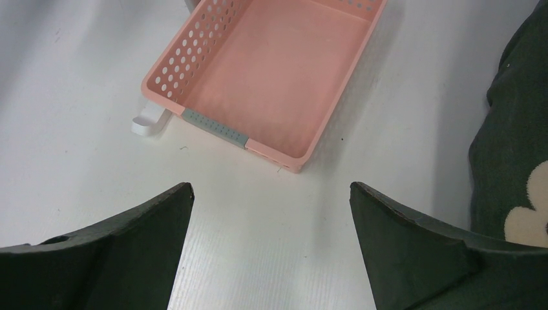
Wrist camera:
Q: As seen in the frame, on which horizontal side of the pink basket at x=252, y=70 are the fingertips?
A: Right
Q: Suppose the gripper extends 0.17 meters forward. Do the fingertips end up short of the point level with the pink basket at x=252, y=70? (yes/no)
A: Yes
